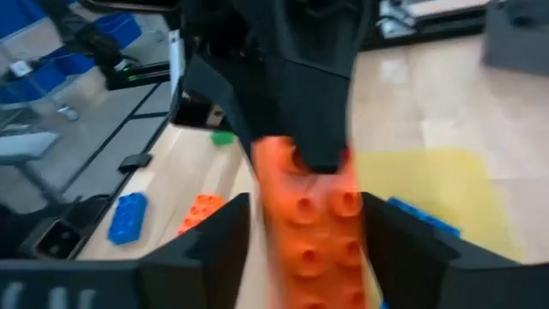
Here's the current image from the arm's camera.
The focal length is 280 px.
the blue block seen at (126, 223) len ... 6.4 cm
